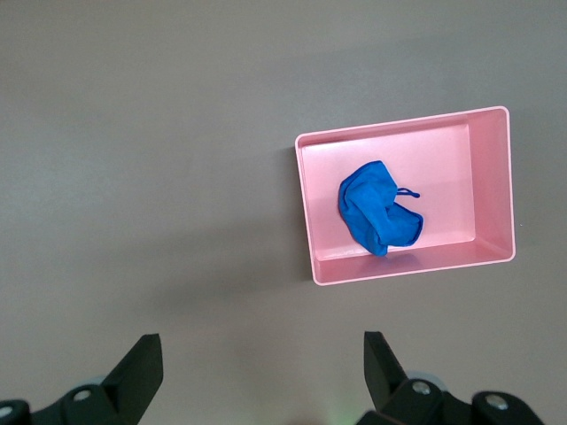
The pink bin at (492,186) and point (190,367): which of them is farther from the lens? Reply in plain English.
As for the pink bin at (492,186) and point (190,367), the farther away is point (190,367).
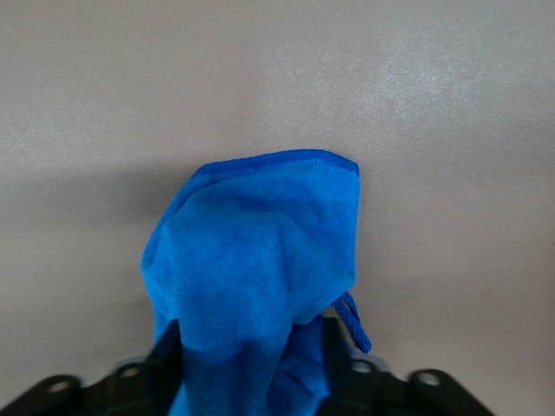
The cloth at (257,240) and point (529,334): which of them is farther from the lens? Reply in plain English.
As for the cloth at (257,240) and point (529,334), the farther away is point (529,334).
